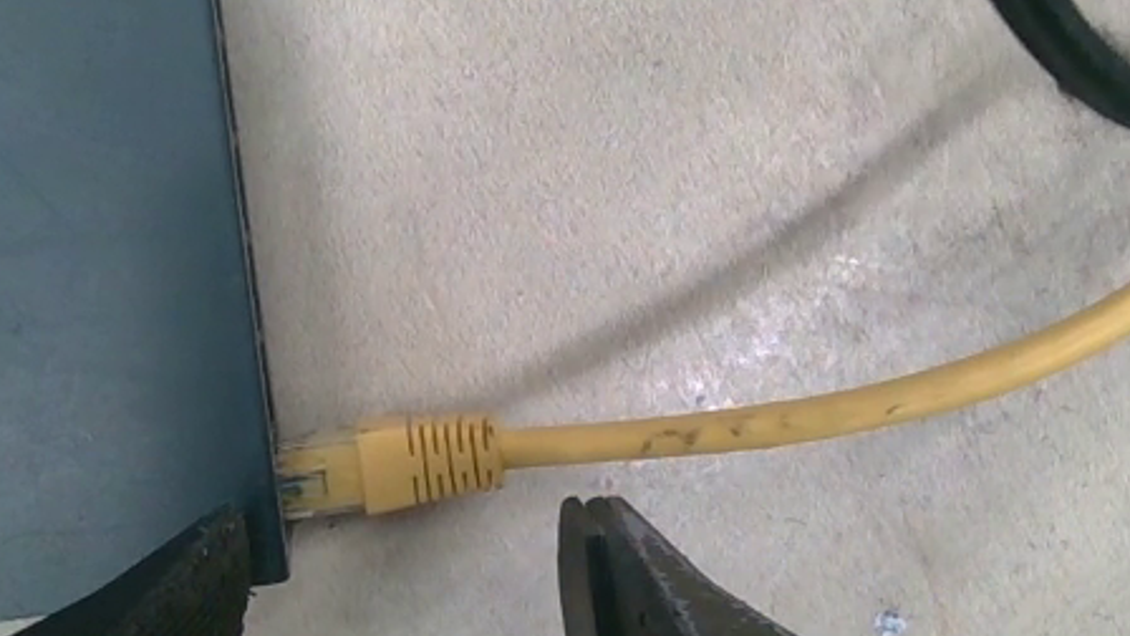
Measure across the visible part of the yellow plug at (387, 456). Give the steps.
True size: about 1.3 cm
Edge pixels: (382, 423), (396, 508)
Size in pixels = sqrt((396 - 382)^2 + (508 - 423)^2) = 86 px
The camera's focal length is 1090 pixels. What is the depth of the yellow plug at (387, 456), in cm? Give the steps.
Distance = focal length * true size / size in pixels = 1090 * 1.3 / 86 = 16.5 cm
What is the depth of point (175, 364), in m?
0.15
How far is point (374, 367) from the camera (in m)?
0.18
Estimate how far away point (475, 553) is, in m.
0.18
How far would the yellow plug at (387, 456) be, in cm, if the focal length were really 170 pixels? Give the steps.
Distance = focal length * true size / size in pixels = 170 * 1.3 / 86 = 2.6 cm
